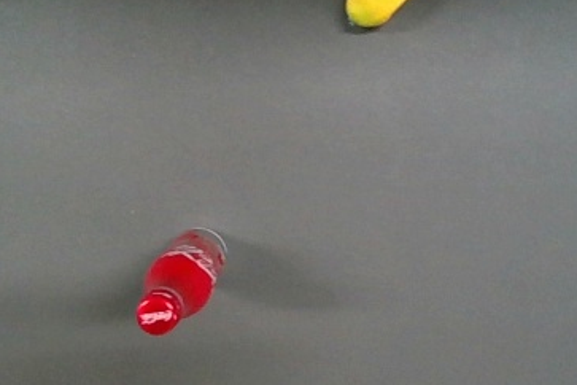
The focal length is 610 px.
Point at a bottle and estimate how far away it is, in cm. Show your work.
Location: (180, 280)
Edges: (151, 267), (209, 296)
Size in the image = √((209 − 151)² + (296 − 267)²) = 65 px
True size ≈ 4.9 cm
Depth = focal length × true size ÷ size in the image = 610 × 4.9 ÷ 65 = 46.0 cm
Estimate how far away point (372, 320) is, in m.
0.591
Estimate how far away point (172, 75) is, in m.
0.557
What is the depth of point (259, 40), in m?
0.553
